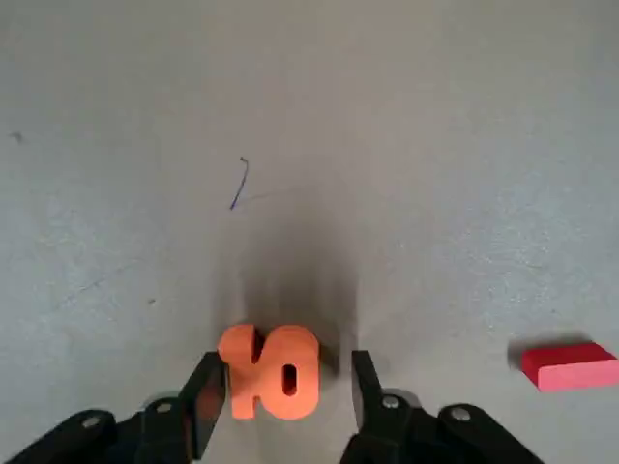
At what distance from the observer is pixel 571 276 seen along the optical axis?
14.5 centimetres

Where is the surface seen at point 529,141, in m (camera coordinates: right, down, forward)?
(0.079, -0.033, 0.133)

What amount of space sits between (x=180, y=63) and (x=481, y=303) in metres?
0.145

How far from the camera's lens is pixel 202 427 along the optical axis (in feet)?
0.385

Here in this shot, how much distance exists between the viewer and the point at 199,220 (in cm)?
14.4

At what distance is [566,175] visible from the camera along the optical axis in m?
0.136

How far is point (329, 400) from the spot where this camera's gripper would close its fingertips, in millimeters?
24

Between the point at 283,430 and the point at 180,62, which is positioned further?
the point at 283,430

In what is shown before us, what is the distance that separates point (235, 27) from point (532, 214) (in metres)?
0.127

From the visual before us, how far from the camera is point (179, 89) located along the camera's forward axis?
133 millimetres

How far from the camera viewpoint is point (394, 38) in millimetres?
127

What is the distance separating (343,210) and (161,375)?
105 millimetres

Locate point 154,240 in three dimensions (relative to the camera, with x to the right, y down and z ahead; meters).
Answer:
(-0.061, 0.003, 0.146)

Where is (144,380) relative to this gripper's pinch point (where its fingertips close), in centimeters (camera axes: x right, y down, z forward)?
(-6.3, 0.9, 0.5)

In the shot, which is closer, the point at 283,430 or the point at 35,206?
the point at 35,206

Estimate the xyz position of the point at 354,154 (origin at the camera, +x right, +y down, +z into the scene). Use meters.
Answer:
(0.016, -0.029, 0.137)

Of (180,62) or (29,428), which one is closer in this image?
(180,62)

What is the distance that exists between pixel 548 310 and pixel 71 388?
204 millimetres

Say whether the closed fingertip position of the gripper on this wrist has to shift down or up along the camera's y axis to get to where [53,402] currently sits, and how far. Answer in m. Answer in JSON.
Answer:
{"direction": "down", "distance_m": 0.020}

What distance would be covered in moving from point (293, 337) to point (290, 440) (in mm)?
56

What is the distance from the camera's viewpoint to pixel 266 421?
16.4cm

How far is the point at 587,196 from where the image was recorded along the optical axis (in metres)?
0.137

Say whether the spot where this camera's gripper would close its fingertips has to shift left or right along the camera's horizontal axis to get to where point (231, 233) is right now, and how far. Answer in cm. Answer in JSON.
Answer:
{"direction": "left", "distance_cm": 2.2}

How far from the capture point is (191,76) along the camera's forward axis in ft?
0.432

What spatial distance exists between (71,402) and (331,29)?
0.187m
